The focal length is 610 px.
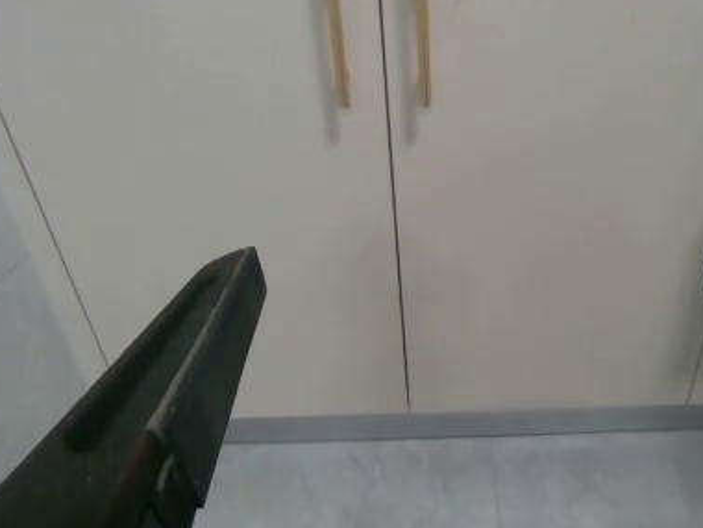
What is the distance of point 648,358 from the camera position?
745mm

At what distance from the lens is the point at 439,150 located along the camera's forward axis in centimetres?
63.3

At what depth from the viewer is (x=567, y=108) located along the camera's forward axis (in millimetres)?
591

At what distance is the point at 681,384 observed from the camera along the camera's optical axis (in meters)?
0.76

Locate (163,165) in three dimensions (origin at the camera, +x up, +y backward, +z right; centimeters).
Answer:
(10.2, -68.1, -19.4)

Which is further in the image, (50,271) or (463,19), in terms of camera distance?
(50,271)

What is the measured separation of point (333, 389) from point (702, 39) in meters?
0.60

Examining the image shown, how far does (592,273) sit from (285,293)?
0.37 m

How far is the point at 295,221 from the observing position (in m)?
0.70

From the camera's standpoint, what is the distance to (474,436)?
92.3 centimetres

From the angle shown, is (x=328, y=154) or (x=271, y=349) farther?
(x=271, y=349)

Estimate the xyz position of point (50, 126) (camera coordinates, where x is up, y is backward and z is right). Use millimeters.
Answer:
(138, -675, -301)

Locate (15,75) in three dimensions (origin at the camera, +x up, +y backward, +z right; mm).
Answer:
(182, -650, -321)

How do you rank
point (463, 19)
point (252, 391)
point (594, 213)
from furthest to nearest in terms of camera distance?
point (252, 391)
point (594, 213)
point (463, 19)

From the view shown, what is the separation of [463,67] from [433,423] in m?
0.54

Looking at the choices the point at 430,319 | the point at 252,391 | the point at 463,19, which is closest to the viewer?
the point at 463,19

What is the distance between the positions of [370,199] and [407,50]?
0.16 metres

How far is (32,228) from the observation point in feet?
2.44

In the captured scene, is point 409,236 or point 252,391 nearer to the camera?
point 409,236

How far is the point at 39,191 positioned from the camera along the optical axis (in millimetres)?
718

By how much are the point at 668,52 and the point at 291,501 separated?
743 millimetres

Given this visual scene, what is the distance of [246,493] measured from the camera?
2.946 ft

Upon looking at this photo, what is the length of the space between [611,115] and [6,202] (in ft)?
2.15
